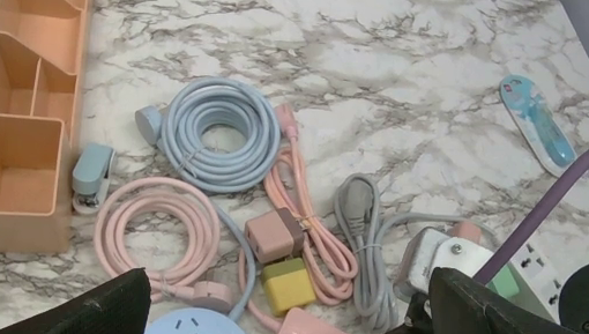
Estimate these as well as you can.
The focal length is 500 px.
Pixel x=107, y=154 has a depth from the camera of 0.46 m.
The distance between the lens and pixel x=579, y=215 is 0.64 m.
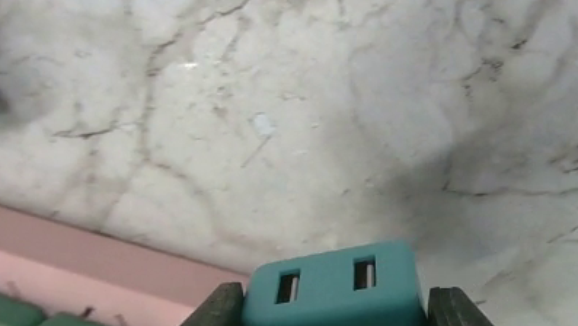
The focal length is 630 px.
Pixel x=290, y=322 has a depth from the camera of 0.13 m.
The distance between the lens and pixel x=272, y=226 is 0.21 m.
